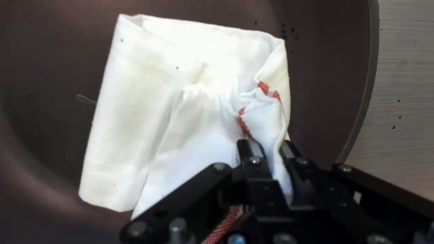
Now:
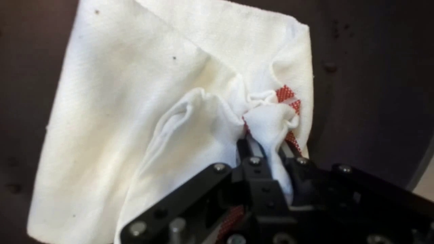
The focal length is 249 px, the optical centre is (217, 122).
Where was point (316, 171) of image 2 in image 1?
on the gripper
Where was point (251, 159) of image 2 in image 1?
on the gripper
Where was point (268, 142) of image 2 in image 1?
moved
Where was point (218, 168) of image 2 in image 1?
on the gripper
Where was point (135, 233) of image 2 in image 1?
on the gripper
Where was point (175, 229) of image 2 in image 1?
on the gripper
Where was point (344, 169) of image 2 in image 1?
on the gripper
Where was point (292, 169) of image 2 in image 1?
on the gripper
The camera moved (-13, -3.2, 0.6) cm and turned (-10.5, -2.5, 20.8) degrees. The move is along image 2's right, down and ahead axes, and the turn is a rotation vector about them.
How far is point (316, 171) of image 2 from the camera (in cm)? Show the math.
Same point in image 1: it moves with the camera, so can't triangulate
Estimated depth ≈ 12.1 cm
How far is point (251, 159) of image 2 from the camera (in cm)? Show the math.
Same point in image 1: it moves with the camera, so can't triangulate
Estimated depth ≈ 13.1 cm
